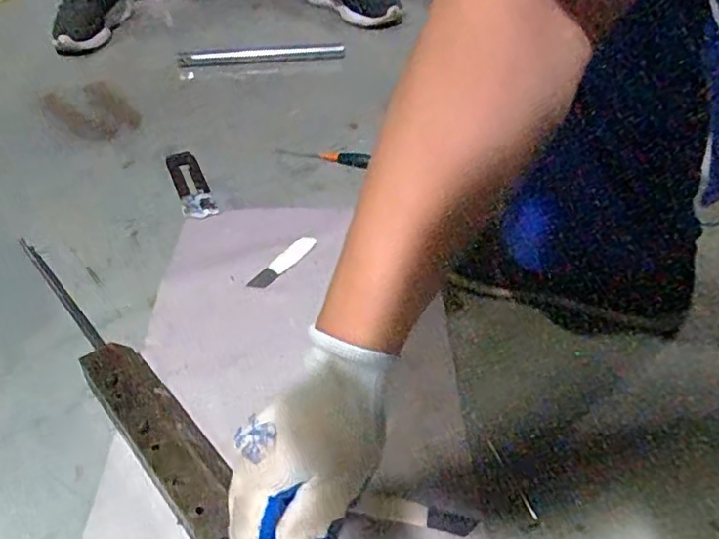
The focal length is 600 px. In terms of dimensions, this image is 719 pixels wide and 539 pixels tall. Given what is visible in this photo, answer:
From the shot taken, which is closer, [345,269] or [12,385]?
[345,269]

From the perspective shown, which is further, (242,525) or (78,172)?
(78,172)

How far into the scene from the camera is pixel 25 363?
532 mm

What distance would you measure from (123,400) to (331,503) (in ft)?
0.738

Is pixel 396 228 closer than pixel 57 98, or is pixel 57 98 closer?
pixel 396 228

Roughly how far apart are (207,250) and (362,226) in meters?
0.349

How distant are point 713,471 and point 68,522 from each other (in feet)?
1.675

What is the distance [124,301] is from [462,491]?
1.243 ft

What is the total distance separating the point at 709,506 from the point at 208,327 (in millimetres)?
440

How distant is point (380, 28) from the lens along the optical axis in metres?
1.138

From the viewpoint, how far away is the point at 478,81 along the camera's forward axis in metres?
0.333

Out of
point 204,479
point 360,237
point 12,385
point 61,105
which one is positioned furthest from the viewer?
point 61,105

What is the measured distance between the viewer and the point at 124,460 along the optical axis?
466 millimetres

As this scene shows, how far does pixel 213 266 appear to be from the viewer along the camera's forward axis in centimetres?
64.9

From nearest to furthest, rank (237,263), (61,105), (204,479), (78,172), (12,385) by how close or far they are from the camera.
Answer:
(204,479) < (12,385) < (237,263) < (78,172) < (61,105)

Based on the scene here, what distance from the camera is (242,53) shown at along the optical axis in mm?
1048

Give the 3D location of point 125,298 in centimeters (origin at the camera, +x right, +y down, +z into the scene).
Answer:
(-25.2, 3.1, 60.9)

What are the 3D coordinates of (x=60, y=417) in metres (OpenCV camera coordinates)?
(-0.266, 0.132, 0.492)

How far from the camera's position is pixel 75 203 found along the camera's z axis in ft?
2.343

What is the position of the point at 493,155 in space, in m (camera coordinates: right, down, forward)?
(0.072, -0.063, 0.352)

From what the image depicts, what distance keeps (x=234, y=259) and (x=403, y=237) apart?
348mm

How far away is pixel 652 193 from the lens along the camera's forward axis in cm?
53.1

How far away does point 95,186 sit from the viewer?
75.3cm
